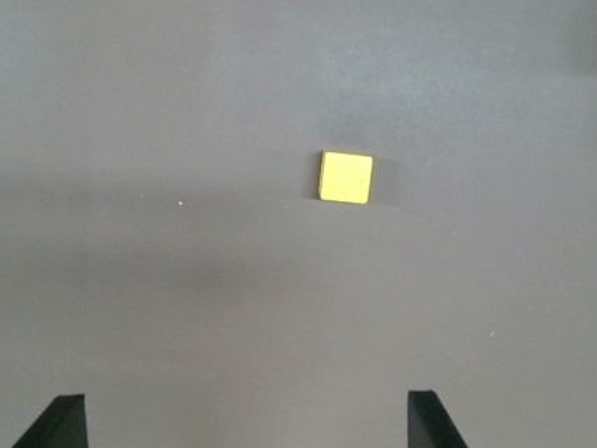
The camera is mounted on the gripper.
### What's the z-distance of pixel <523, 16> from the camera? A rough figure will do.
About 581 millimetres.

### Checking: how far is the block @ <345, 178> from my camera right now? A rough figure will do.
Somewhere near 569 millimetres.

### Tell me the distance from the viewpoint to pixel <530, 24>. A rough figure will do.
About 583 millimetres.

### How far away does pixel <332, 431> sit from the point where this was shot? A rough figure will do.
Maybe 672 millimetres.

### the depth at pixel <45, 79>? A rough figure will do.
Pixel <45, 79> sits about 593 millimetres away.

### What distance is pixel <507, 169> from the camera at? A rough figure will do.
That's 612 millimetres.

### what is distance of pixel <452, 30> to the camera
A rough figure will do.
About 584 millimetres from the camera.

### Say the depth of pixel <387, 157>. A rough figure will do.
The camera is 610 millimetres from pixel <387, 157>.

